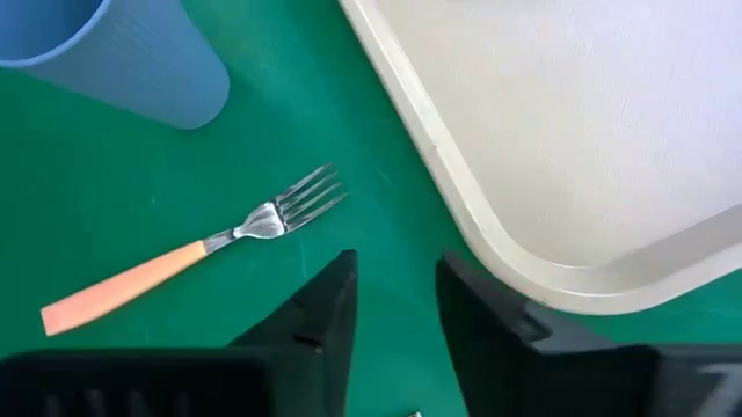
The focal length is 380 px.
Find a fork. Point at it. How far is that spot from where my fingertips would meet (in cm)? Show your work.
Where the fingertips would meet: at (406, 274), depth ≈ 10.9 cm
Fork: at (295, 207), depth ≈ 23.1 cm
Forward = object depth - fingertip depth = 23.1 - 10.9 = 12.2 cm
Right of the fingertips ≈ -5.7 cm
Down from the fingertips ≈ -2.0 cm
Total distance = √(forward² + right² + down²) = √(12.2² + (-5.7)² + (-2.0)²) = 13.6 cm
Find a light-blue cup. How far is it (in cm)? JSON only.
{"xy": [119, 50], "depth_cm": 15.7}
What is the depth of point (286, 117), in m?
0.243
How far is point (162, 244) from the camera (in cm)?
24.4
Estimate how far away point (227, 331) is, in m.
0.226
